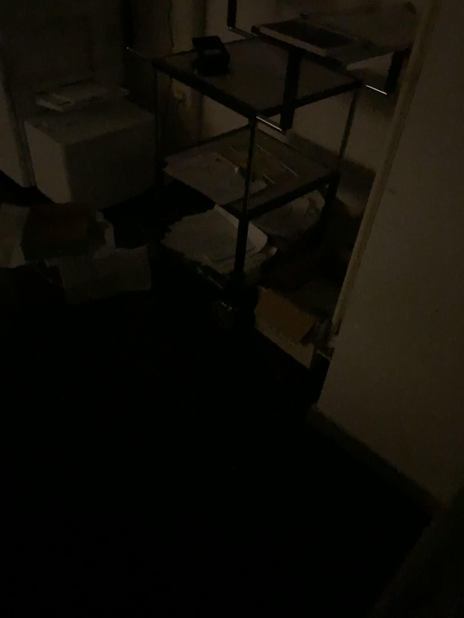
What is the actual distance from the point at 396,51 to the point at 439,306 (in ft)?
2.22

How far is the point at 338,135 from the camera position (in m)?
2.13

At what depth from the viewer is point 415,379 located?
4.47 feet

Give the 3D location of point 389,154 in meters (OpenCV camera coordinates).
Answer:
(0.37, -0.35, 1.22)

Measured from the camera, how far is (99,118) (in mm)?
2486

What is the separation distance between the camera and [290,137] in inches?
83.6

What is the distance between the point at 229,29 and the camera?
7.54 feet

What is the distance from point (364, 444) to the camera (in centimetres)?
166

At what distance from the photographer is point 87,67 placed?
2.56 meters

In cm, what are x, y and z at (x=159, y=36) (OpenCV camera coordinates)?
(-36, -133, 257)

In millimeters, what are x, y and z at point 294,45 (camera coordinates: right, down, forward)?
(153, -615, 1234)

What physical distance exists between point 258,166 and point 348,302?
2.38 feet

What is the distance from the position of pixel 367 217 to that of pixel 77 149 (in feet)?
5.08

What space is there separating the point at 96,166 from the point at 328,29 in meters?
1.40

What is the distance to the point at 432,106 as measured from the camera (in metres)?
1.01

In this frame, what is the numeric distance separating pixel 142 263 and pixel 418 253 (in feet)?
4.66

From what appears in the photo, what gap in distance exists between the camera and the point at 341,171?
7.12 feet
